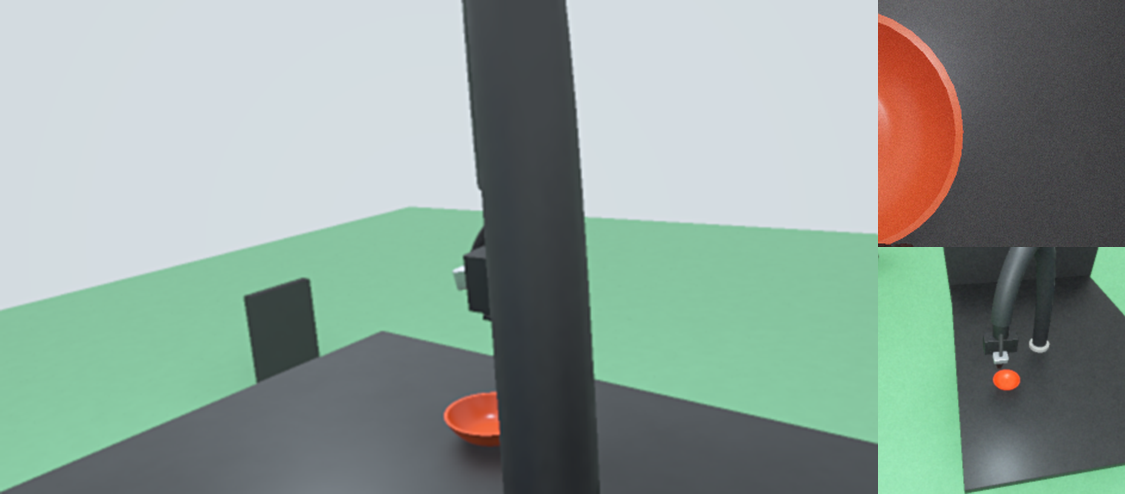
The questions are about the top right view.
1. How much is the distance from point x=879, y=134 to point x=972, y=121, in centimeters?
approx. 4.4 cm
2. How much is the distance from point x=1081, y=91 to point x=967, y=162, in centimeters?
approx. 6.9 cm
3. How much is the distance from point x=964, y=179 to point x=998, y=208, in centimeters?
approx. 2.4 cm
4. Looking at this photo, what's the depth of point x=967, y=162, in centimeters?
approx. 16.8 cm
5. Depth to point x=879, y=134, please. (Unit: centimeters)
approx. 15.2 cm
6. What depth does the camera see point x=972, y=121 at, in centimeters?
approx. 16.6 cm
